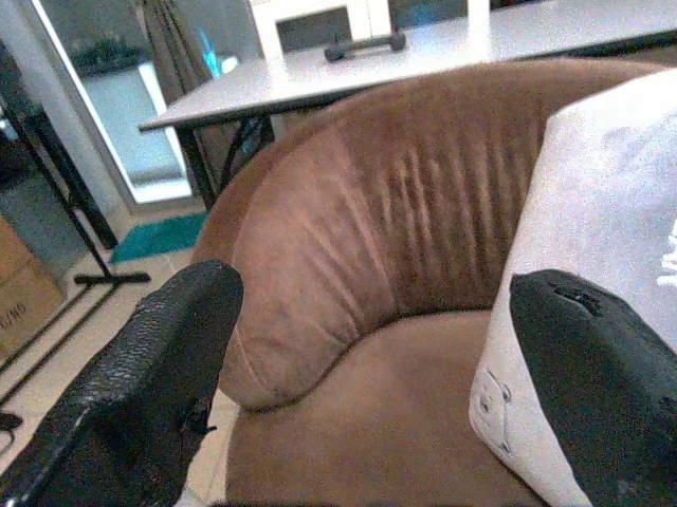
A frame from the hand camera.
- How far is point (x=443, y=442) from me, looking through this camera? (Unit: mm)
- 520 mm
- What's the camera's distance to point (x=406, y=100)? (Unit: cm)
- 68.0 cm
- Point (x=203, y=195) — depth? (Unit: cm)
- 99.3 cm
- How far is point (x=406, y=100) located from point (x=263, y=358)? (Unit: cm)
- 44.7 cm
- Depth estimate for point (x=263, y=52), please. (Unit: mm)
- 1378 mm
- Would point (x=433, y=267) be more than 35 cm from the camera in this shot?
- yes
